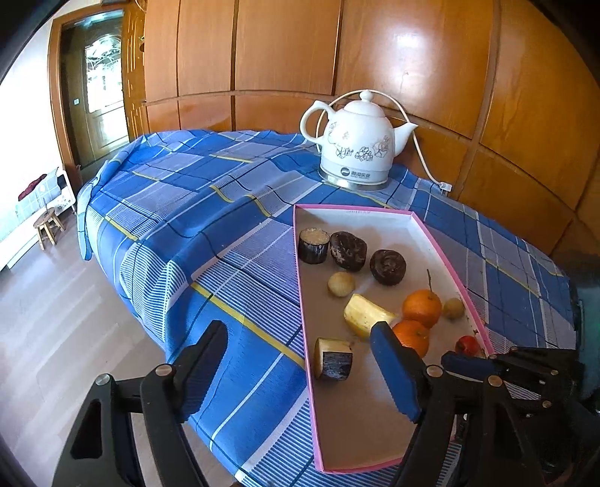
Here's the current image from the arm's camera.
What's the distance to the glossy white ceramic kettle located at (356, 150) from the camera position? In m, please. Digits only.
0.371
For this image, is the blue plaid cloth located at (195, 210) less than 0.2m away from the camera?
no
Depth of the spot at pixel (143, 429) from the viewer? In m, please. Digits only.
0.484
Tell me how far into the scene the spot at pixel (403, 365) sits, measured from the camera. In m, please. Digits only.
0.077
